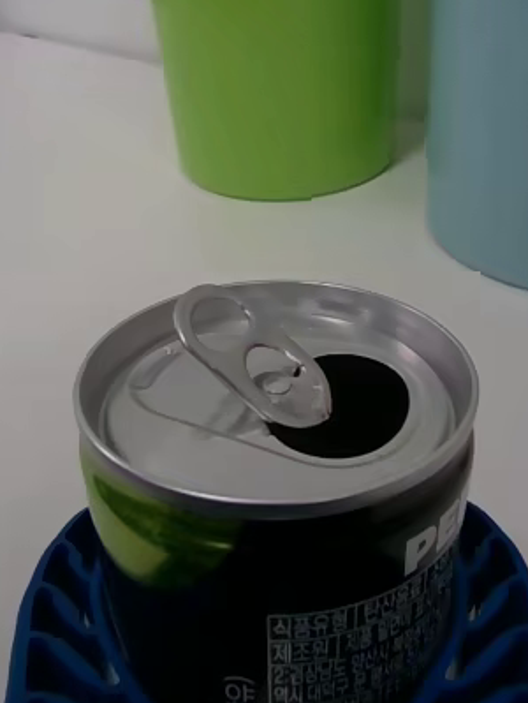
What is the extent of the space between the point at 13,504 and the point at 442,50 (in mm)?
263

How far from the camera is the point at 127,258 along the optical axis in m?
0.393

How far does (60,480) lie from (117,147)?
327mm

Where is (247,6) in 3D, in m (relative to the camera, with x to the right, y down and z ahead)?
(-0.009, -0.183, 0.350)

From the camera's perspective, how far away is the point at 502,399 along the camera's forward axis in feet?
0.921

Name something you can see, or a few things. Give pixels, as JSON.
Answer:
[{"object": "aluminum can", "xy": [280, 501]}]

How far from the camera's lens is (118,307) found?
35.5 centimetres

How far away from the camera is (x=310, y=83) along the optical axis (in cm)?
38.0

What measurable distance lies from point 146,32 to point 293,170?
34.2 centimetres

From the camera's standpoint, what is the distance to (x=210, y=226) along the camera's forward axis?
0.413 metres

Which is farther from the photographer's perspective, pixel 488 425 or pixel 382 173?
pixel 382 173

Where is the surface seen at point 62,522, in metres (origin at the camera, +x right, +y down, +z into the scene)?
(-0.071, 0.060, 0.253)

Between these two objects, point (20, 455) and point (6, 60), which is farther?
point (6, 60)

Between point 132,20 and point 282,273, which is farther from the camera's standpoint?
point 132,20

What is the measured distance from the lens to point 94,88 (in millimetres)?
637

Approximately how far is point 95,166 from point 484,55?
1.002 ft

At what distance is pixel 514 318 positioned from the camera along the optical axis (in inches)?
12.58

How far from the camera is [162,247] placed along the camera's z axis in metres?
0.398
